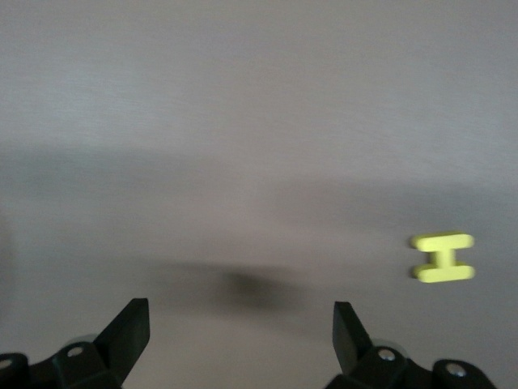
Query: The yellow H-shaped letter @ (441, 245): still ahead of the fingertips after they advance 1.5 centimeters in the direction they face? (Y/N)
Result: Y.
Query: How far apart sideways are the gripper tips and the yellow H-shaped letter @ (441, 245), and in what direction? Answer in a sentence.
Result: It comes to 12.2 centimeters right.
